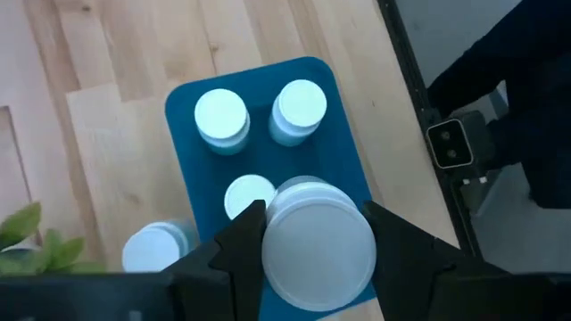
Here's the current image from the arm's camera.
**Question:** Which way must the camera pan, right or left, for the plant to leave the frame without ever passing the middle?
**Answer:** right

**Question:** If a robot misplaced the plant onto the round cap @ (220, 111)'s location, which direction in the image fixes it, right or left?
**Answer:** left

**Question:** With a dark bar growing down from the image's top, would the round cap @ (220, 111) stay uncovered longer than the plant?
**Answer:** no

